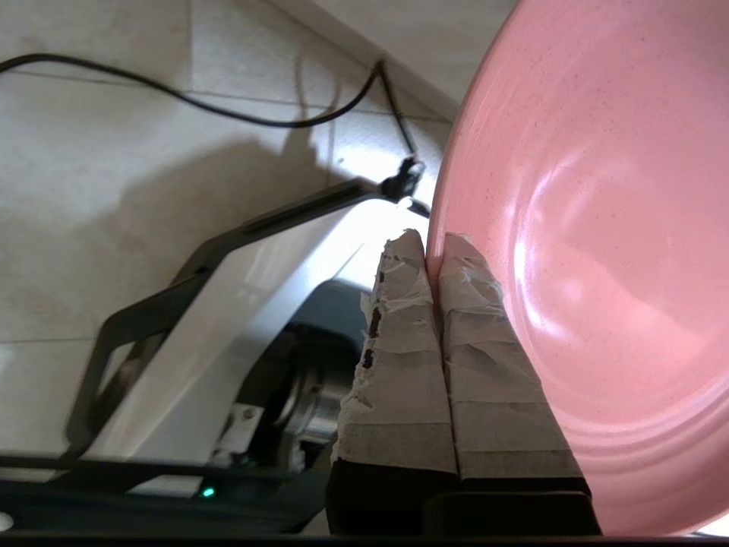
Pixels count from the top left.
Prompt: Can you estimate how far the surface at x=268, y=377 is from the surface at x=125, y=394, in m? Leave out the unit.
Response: 0.138

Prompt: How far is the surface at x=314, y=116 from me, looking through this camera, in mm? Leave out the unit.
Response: 660

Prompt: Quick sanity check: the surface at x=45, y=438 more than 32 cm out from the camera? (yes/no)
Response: yes

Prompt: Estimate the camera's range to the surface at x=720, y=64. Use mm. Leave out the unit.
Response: 153

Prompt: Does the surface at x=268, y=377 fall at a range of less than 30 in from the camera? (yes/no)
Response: yes

